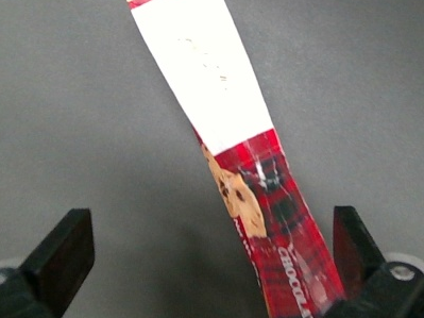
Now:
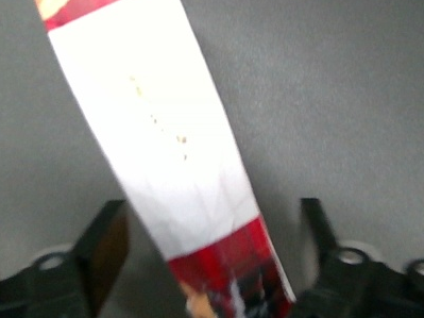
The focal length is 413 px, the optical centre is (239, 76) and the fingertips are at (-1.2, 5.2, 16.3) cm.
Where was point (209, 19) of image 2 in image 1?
out of view
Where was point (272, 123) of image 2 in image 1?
[279, 79]
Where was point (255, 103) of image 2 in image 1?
[266, 63]
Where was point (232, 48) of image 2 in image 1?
[247, 21]
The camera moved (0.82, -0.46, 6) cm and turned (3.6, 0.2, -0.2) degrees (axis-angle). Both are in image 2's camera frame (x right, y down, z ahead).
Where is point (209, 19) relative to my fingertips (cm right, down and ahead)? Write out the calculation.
Match in image 1: out of view, so can't triangulate
Depth: about 20.5 cm
Right of the camera = (x - centre x) * depth / focal length = (209 - 239) * 20.5 / 413 = -1.5 cm
Down from the camera = (y - centre y) * depth / focal length = (19 - 76) * 20.5 / 413 = -2.8 cm
From the fingertips = (right, down, depth) - fingertips = (-1.5, -2.8, 20.5) - (-1.2, 5.2, 16.3) = (-0.3, -8.0, 4.2) cm
Between the fingers? no
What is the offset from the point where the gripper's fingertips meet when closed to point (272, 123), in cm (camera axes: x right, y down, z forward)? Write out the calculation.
Match in image 1: (279, 79)
Lens distortion: small
With the camera's turn undone = (279, 79) rotated by (-3.6, -0.2, 0.2) degrees = (278, 105)
Shift in y = 105 - 123 = -18 px
Pixels from centre = 105 - 76 = 29 px
Depth = (focal length * move down - pixels from centre * move ahead) / shift = (413 * (-0.46) - 29 * 6) / (-18) = (-189.98 - 174) / (-18) = -363.98 / (-18) = 20.2 cm
Right of the camera = (x - centre x) * depth / focal length = (272 - 239) * 20.2 / 413 = 1.6 cm
Down from the camera = (y - centre y) * depth / focal length = (123 - 76) * 20.2 / 413 = 2.3 cm
From the fingertips = (right, down, depth) - fingertips = (1.6, 2.3, 20.2) - (-1.2, 5.2, 16.3) = (2.8, -2.9, 3.9) cm
Between the fingers? no
